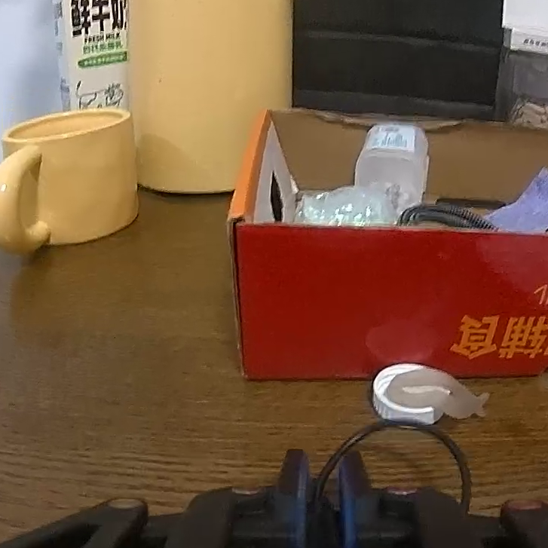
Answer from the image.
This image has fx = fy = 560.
Determine the bigger item in real life: the white lid or the yellow mug. Answer: the yellow mug
what's the camera-frame offset from the open red cardboard box at column 480, row 305 to the white lid at column 408, row 396 (left/right, up/down, forward/back)? Use centimeters. Answer: 2.9 centimetres to the left, 3.5 centimetres down, 0.1 centimetres back
Would carrying the white lid to the yellow mug move it farther from the camera or closer to the camera? Answer: farther
To put the white lid where the yellow mug is, should it go right or left in the photo? Answer: left
With the yellow mug as the reference, is the white lid down or up on screen? Answer: down
